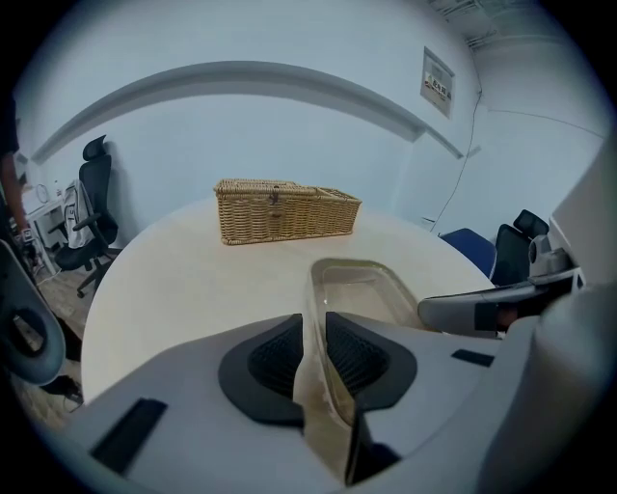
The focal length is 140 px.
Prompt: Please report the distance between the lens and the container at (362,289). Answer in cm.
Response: 17.8

